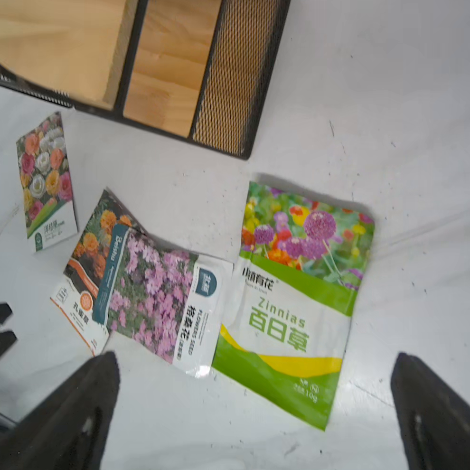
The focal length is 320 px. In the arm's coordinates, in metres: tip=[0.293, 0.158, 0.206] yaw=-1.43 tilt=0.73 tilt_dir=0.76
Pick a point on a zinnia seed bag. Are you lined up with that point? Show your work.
Zinnia seed bag: at (305, 241)
Spot straight below the gripper: (363, 282)
Offset right in the image ≈ -0.046 m
Offset up in the image ≈ 0.030 m
Image right, in the arm's axes = (cos(yaw), sin(yaw)) = (cos(-1.43), sin(-1.43)) = (0.140, -0.990)
Image up, in the arm's axes = (-sin(yaw), cos(yaw)) = (0.990, 0.140)
Move = offset right · image right + offset up · image up = -0.046 · (0.140, -0.990) + 0.030 · (0.990, 0.140) = (0.023, 0.050) m
Goal = tip + move = (0.293, 0.158) + (0.023, 0.050) = (0.316, 0.208) m
Length of the move = √(0.023² + 0.050²) = 0.055 m
Lined up (within 0.02 m)? 0.055 ≥ 0.02, so no
